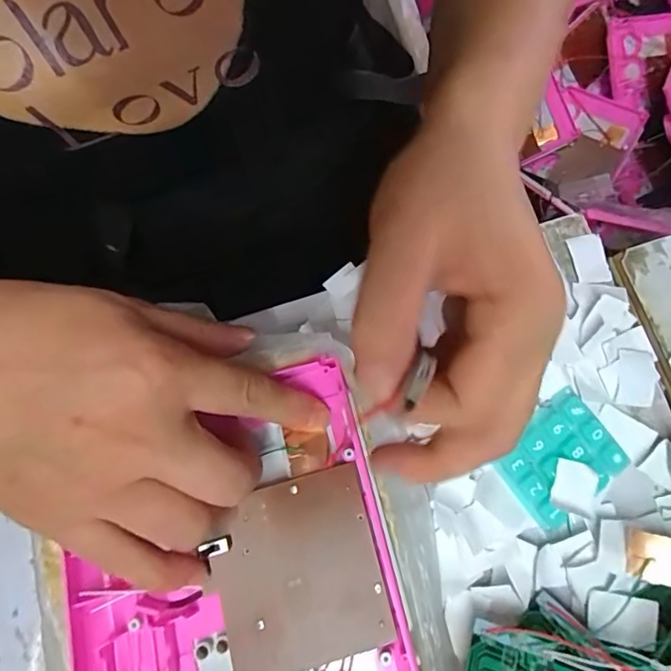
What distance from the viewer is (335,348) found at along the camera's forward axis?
0.25 metres

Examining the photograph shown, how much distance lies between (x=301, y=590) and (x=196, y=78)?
220mm

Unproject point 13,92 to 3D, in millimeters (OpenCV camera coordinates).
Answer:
(-114, -87, 185)

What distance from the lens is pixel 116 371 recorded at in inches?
7.35

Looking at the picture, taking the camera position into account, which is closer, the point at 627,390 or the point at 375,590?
the point at 375,590

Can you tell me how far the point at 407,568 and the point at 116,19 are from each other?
0.797 feet

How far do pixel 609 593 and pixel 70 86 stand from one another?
0.32 metres

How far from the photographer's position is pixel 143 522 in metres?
0.20

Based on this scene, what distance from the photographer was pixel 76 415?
18.3cm

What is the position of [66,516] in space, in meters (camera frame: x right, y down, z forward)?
(-0.094, 0.063, 0.194)

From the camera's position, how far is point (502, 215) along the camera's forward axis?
0.542ft

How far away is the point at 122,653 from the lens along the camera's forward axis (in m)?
0.23

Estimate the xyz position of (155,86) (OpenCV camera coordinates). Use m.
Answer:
(-0.072, -0.100, 0.205)

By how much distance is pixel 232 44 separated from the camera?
198mm

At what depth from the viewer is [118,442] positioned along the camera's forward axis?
187 millimetres

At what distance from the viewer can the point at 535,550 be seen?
0.838 ft

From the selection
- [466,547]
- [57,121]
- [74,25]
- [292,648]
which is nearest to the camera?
[74,25]

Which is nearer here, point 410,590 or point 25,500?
point 25,500

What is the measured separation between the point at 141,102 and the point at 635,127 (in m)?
0.64

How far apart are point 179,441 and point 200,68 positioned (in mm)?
146

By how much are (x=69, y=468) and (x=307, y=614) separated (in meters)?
0.12

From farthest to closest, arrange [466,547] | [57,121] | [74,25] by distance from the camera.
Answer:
[466,547]
[57,121]
[74,25]

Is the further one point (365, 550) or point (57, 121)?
point (365, 550)
